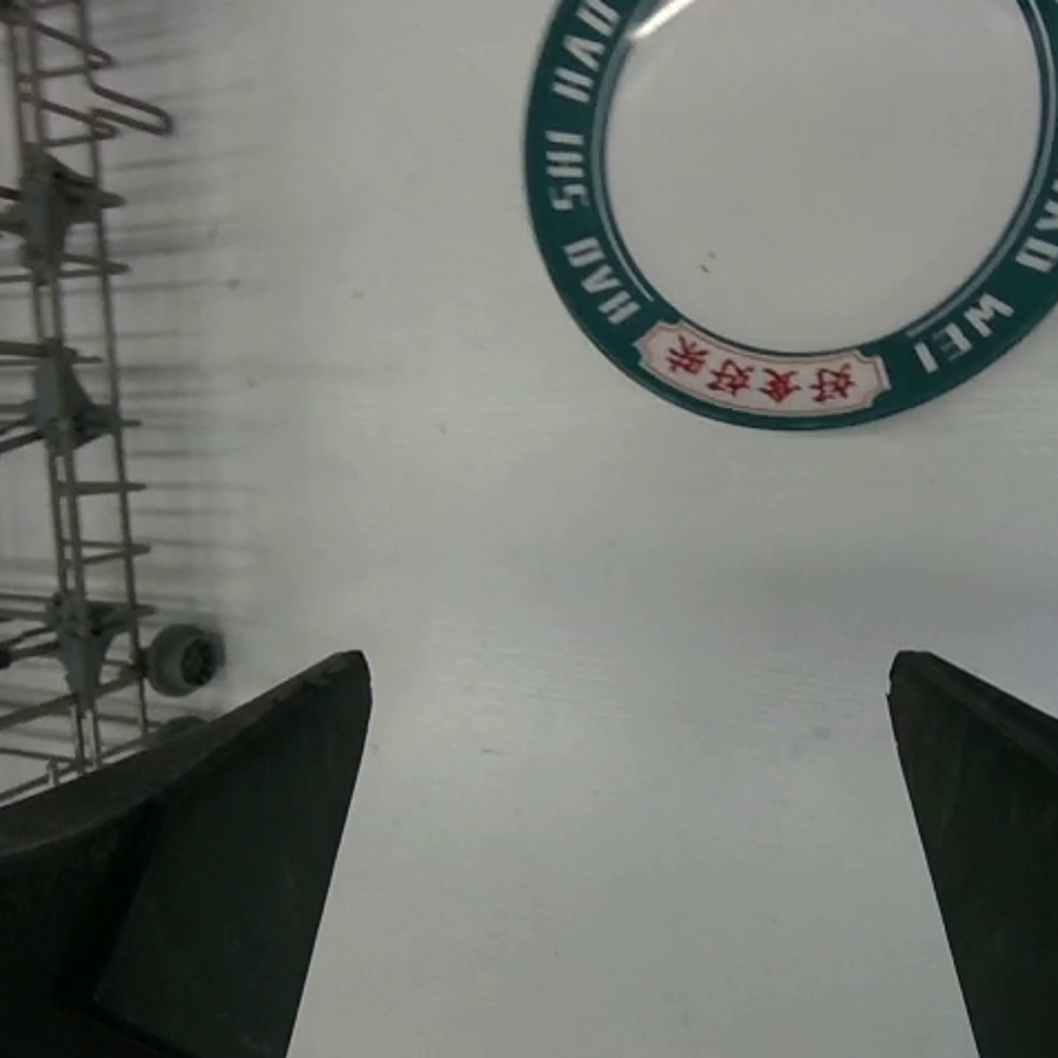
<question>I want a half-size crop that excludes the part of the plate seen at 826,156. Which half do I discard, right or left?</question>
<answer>Right.</answer>
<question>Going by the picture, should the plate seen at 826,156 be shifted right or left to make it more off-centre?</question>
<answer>Right.</answer>
